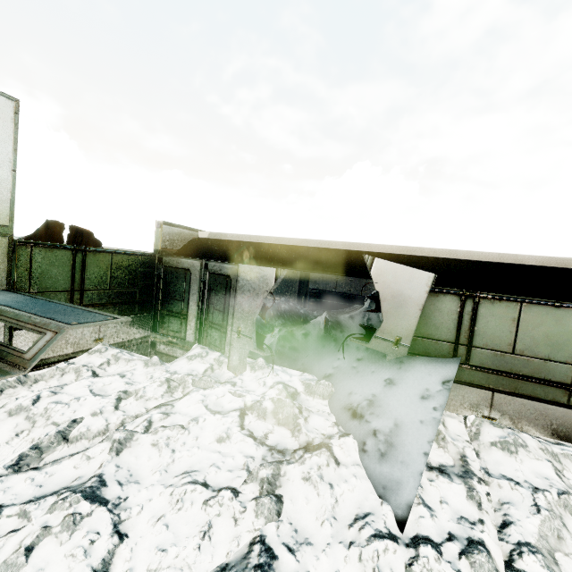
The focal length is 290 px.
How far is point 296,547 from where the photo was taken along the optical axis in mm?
3125

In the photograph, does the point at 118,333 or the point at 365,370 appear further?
the point at 118,333

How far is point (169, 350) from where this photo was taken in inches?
345

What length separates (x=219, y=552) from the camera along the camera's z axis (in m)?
3.04

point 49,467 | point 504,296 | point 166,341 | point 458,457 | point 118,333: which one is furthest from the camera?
point 166,341

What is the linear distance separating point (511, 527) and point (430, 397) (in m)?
1.83

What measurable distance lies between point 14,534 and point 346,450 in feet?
13.5

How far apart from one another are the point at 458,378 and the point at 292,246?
5.03m

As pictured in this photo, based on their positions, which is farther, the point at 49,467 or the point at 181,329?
the point at 181,329

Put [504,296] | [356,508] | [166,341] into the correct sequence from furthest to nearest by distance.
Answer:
[166,341] → [504,296] → [356,508]

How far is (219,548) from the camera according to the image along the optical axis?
121 inches

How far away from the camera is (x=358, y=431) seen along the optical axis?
4.86 metres

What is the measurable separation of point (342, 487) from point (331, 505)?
0.33 m

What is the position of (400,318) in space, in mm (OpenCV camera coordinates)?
(2408, 684, 5996)

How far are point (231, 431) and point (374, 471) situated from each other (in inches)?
89.9

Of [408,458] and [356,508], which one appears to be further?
[408,458]

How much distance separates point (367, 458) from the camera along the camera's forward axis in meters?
4.33

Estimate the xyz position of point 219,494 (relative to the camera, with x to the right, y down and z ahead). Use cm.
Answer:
(-83, 260, 356)

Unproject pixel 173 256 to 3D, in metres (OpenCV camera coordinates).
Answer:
(-3.38, -0.88, 8.62)

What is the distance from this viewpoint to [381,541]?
3160 mm

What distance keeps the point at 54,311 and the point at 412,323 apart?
6.43 metres

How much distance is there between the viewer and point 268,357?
26.1 ft

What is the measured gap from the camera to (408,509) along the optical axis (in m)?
3.53
